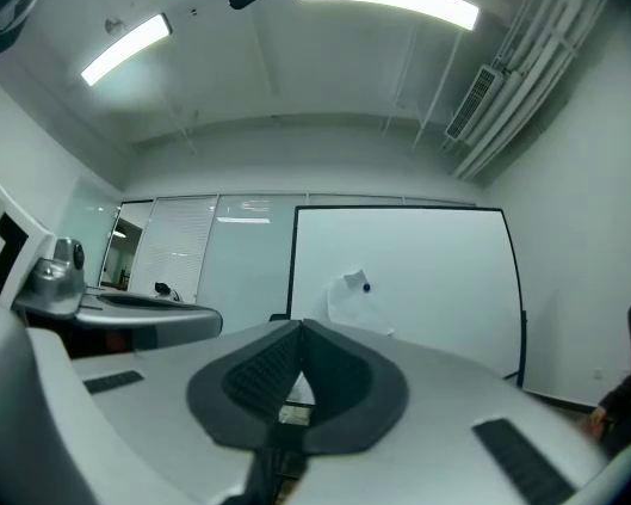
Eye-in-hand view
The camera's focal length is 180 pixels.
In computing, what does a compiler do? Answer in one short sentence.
A compiler translates source code into a lower-level form, such as machine code.
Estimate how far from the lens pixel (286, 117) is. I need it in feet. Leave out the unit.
6.7
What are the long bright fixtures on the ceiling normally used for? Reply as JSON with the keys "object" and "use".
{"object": "ceiling lights", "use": "lighting the room"}
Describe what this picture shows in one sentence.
A wide-angle view past a grey and black gripper shows a white-walled room with a black-framed whiteboard, a sheet of paper hanging on it, glass panels, and bright ceiling lights.
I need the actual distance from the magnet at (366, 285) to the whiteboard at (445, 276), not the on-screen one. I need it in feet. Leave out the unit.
1.2
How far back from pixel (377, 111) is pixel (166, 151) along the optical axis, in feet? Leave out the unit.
1.1
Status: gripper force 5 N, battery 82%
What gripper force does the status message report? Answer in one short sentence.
The reported gripper force is 5 N.
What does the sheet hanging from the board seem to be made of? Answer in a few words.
White paper
